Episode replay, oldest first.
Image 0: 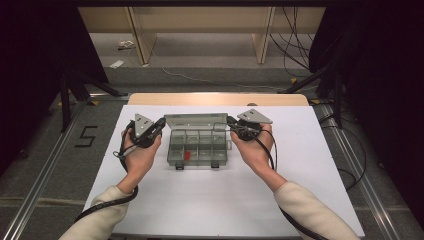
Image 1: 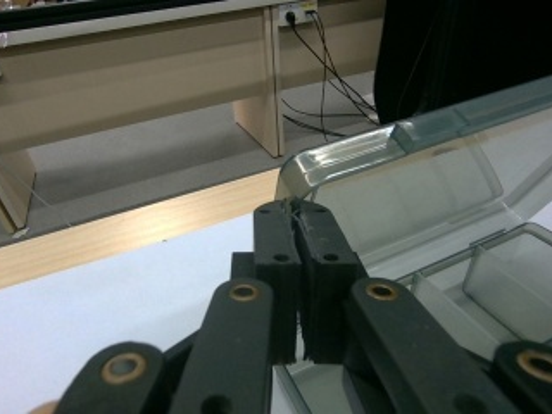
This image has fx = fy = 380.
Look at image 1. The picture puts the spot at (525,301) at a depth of 21.9 cm.
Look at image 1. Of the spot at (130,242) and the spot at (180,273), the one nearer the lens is the spot at (180,273).
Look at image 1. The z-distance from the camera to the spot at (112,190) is 172.7 cm.
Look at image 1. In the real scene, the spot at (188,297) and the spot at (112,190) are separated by 162.0 cm, point to point.
